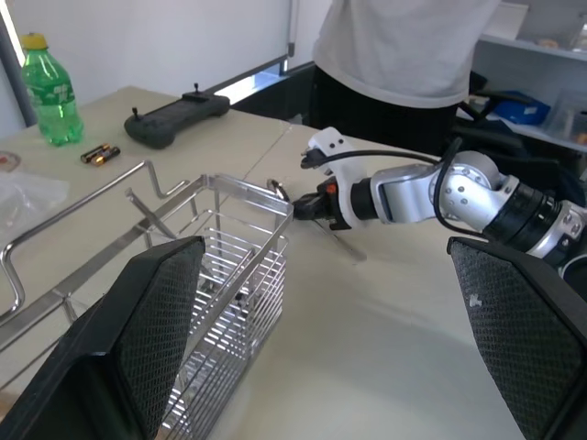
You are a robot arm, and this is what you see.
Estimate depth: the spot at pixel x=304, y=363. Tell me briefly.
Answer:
Around 0.315 m.
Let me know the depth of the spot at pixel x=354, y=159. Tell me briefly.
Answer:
Roughly 0.388 m.
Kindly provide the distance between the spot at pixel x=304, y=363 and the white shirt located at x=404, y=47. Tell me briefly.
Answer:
Estimated: 0.743 m.
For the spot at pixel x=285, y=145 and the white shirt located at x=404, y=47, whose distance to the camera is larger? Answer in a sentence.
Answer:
The white shirt located at x=404, y=47 is the farther one.
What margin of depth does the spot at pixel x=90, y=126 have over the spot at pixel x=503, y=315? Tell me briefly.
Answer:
0.564 m farther.
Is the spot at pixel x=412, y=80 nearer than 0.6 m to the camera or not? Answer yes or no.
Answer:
no
